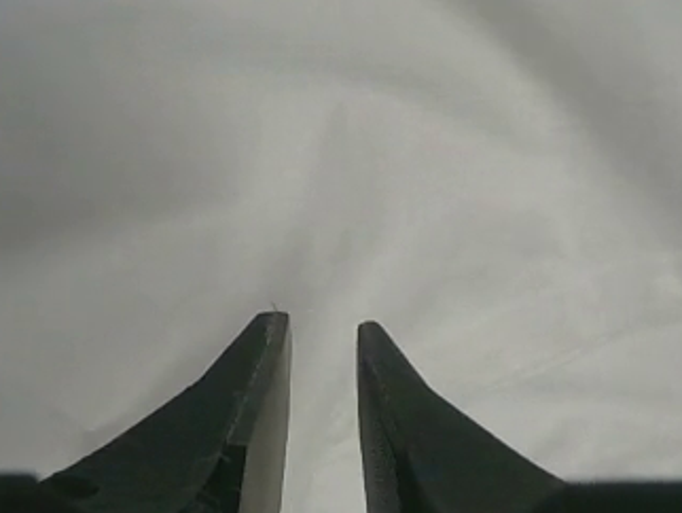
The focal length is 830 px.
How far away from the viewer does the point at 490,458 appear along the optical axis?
0.085m

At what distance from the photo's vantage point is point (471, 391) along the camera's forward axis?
0.238 metres

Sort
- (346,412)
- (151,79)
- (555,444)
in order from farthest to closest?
1. (555,444)
2. (346,412)
3. (151,79)

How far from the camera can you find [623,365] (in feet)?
0.838

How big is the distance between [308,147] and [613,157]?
8.0cm

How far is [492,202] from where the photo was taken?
204 millimetres

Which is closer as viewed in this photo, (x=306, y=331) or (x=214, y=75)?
(x=214, y=75)

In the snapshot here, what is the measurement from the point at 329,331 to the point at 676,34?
10.9 centimetres

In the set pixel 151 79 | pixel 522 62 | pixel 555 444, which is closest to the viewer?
pixel 151 79

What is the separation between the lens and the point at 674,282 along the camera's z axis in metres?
0.241

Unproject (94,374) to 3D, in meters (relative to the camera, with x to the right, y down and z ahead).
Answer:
(-0.059, 0.028, 0.197)

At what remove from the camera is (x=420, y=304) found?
0.216 m

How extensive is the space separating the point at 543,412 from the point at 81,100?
6.59 inches

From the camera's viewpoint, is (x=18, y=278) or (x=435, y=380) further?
(x=435, y=380)

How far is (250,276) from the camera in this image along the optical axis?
0.637ft

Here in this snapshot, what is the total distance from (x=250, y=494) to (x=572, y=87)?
14.0 centimetres

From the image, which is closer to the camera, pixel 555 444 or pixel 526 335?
pixel 526 335

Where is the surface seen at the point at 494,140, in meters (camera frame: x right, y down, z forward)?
(0.036, -0.027, 0.193)

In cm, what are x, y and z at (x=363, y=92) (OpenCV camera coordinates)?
(0.5, -3.5, 17.6)

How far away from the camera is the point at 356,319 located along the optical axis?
21.2 centimetres

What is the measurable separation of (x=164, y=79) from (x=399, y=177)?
0.059 m

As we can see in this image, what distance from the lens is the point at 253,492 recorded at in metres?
0.086

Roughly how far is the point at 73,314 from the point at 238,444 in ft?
0.358
